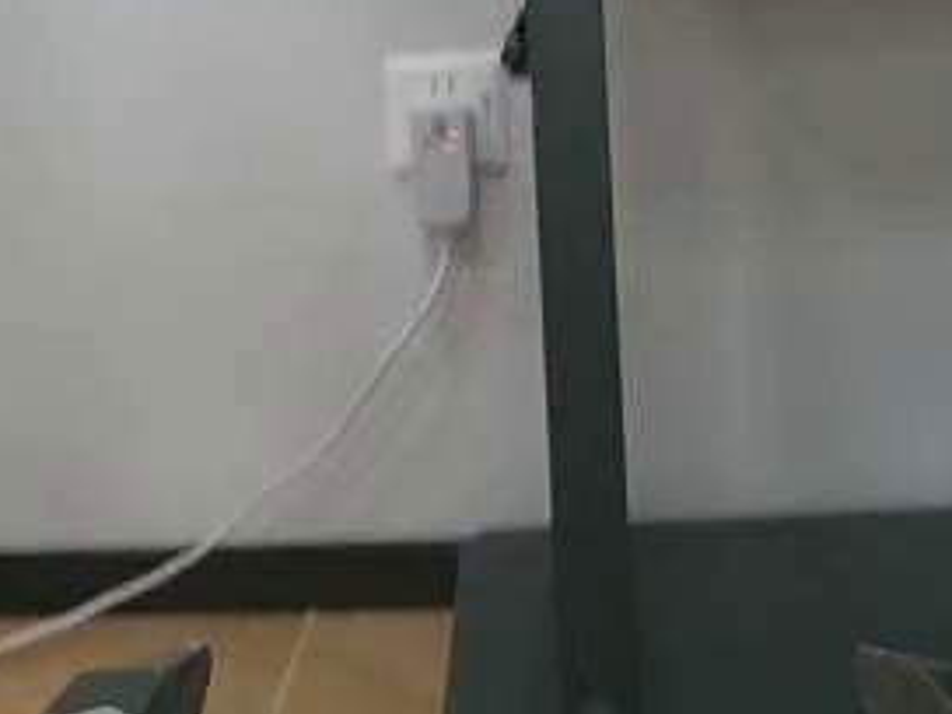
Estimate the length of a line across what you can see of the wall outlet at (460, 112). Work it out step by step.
Physical size ≈ 8.7 cm
Edges: (386, 112), (505, 112)
Size in the image = 505 − 386 = 119 px
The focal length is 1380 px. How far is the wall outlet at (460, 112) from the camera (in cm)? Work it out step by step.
Distance = focal length × physical size / size in the image = 1380 × 8.7 / 119 = 100.9 cm
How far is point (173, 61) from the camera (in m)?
1.020
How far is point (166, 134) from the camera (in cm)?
103.4
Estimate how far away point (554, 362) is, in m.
0.734
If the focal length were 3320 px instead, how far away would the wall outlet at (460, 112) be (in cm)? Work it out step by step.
Distance = focal length × physical size / size in the image = 3320 × 8.7 / 119 = 242.7 cm
